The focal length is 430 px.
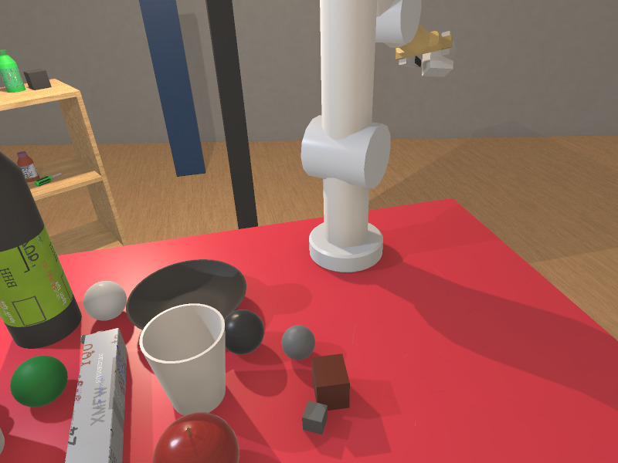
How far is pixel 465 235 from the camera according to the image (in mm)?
784

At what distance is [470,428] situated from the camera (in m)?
0.459

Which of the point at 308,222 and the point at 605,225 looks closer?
the point at 308,222

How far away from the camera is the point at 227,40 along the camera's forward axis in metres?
1.339

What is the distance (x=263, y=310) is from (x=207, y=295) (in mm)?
95

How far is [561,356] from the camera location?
53.7cm

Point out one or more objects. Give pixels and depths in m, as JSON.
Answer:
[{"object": "cup", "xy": [184, 342], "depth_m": 0.510}, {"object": "cube", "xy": [314, 417], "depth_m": 0.453}, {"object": "bowl", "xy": [187, 288], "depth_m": 0.671}]

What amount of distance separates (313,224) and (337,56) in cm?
35.5

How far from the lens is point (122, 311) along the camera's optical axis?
62.5 cm

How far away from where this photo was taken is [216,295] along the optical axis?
25.97 inches

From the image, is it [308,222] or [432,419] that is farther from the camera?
[308,222]

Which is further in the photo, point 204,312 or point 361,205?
point 361,205

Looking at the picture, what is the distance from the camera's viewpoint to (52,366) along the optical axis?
0.492 metres

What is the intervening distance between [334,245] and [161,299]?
283 mm

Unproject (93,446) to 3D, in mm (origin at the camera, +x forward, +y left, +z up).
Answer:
(412, 206, -206)

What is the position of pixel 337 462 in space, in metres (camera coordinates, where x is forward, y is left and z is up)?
(0.433, -0.028, -0.233)

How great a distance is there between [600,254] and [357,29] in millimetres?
2227

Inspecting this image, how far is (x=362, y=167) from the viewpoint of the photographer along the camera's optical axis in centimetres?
59.9
